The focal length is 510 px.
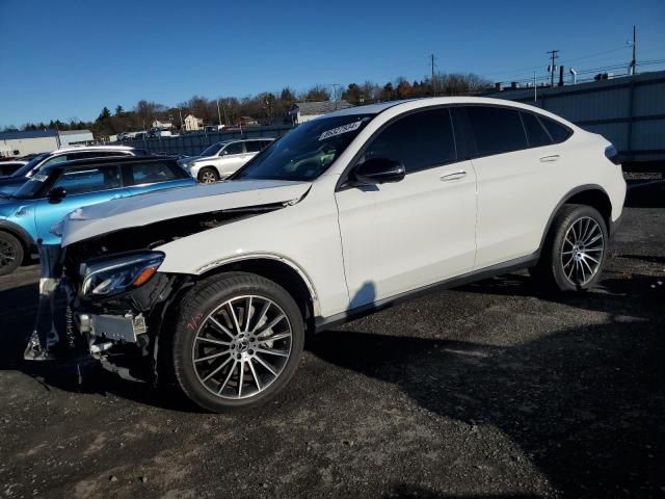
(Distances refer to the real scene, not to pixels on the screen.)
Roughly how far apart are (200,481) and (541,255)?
349 centimetres

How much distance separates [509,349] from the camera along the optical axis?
3764 mm

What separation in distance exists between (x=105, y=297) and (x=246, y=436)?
1120 mm

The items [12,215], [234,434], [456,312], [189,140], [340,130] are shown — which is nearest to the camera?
[234,434]

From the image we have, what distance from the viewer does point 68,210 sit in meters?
7.65

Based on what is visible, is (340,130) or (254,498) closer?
(254,498)

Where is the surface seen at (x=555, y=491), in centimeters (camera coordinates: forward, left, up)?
(227, -100, -108)

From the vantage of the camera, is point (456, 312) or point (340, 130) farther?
point (456, 312)

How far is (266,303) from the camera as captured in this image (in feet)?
10.3

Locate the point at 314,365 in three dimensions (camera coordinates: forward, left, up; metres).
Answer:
(3.76, 0.13, -0.86)

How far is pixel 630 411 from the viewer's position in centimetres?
285

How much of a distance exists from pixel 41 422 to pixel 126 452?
81 cm

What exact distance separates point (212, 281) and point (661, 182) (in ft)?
37.4

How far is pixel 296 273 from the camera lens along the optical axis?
327 cm

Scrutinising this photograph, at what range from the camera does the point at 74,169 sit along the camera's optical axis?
25.3 feet

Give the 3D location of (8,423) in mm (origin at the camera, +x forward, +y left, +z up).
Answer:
(3256, 2073, -1115)

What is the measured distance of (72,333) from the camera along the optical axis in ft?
10.6

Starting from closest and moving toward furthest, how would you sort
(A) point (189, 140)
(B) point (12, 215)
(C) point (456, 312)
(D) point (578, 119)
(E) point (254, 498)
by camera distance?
(E) point (254, 498)
(C) point (456, 312)
(B) point (12, 215)
(D) point (578, 119)
(A) point (189, 140)

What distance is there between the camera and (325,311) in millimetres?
3418

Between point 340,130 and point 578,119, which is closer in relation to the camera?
point 340,130

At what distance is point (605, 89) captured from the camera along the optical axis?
56.7ft

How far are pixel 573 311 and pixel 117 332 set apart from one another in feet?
12.0

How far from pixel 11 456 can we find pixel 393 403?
2203mm
